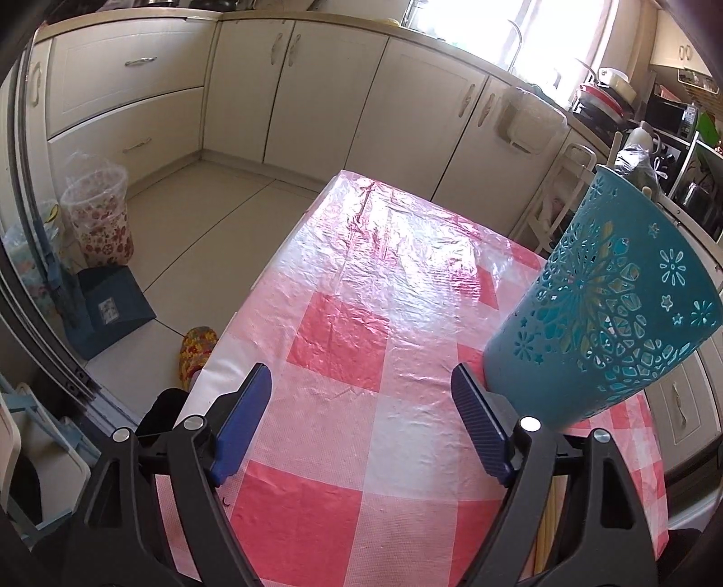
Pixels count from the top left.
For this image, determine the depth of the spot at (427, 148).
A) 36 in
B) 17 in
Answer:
A)
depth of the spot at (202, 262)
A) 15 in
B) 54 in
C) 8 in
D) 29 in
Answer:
D)
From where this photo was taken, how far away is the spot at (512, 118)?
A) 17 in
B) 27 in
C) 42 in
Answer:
B)
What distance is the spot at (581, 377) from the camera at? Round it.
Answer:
4 in
